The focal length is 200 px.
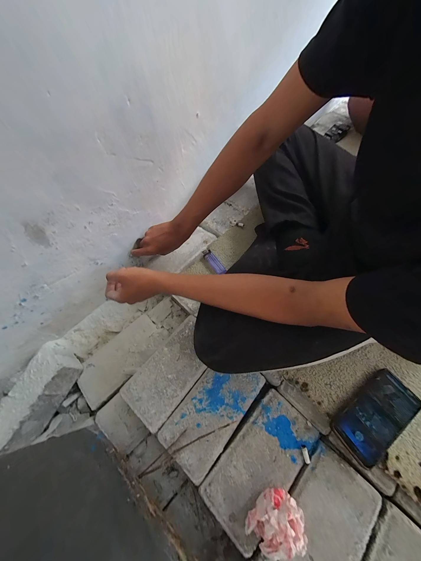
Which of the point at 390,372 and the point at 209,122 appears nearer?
the point at 390,372

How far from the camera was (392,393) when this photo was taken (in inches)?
14.38

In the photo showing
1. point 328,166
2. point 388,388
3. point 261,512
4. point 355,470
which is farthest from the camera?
point 328,166

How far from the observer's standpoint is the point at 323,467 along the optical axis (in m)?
0.33

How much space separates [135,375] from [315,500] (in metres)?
0.37

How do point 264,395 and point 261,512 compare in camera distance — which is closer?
point 261,512

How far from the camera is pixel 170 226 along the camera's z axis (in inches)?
17.89

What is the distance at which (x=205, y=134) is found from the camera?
1.510 ft

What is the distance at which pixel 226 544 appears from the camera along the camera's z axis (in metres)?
0.35

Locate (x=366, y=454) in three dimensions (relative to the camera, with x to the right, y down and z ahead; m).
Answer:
(0.252, 0.281, 0.320)

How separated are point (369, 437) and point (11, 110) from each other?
0.69 m

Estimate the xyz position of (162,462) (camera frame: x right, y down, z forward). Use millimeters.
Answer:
(-84, 318, 346)

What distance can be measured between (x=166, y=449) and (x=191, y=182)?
22.67 inches

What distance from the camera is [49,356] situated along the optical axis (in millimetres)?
452

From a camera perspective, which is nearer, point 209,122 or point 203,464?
point 203,464

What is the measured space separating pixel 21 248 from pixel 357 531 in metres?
0.69

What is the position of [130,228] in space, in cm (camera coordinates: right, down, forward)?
(-18.3, -12.0, 45.3)

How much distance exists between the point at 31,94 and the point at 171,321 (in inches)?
17.49

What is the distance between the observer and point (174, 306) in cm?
53.2

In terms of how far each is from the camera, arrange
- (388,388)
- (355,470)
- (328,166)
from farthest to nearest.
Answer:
(328,166)
(388,388)
(355,470)

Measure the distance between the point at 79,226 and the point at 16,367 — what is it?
380 millimetres

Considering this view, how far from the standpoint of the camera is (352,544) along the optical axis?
0.30 meters

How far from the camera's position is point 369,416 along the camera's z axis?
13.74 inches
